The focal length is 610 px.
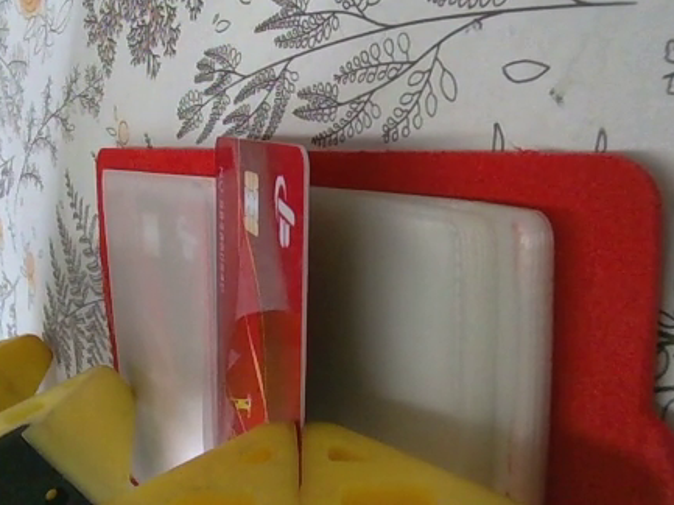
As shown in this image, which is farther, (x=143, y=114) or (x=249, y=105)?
(x=143, y=114)

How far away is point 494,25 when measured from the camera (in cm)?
8.4

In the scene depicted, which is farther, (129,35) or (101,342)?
(101,342)

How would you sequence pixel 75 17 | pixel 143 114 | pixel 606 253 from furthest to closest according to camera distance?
pixel 75 17 > pixel 143 114 > pixel 606 253

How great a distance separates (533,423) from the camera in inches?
3.17

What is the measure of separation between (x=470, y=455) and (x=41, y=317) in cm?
23.2

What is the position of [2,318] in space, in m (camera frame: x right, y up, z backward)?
(-0.184, -0.036, -0.321)

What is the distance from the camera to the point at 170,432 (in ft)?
0.54

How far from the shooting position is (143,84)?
0.17 metres

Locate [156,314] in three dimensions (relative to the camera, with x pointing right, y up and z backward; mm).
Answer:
(-48, -16, -160)

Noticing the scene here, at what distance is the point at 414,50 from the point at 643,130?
1.46 inches

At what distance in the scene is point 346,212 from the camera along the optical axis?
10.1cm

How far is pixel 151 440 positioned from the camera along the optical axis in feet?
0.57

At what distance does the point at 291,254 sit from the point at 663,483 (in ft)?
0.18

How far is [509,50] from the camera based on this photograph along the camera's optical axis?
8.3 cm

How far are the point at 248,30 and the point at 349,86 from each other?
35 mm

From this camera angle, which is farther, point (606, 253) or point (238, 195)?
point (238, 195)

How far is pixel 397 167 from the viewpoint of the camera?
0.10 metres

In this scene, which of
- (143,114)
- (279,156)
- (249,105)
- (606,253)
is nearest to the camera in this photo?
(606,253)

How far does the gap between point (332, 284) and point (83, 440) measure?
87 millimetres

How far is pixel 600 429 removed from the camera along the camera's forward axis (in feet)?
0.25

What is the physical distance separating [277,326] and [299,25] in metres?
0.06

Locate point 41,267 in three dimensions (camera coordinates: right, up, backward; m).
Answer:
(-0.129, -0.007, -0.257)
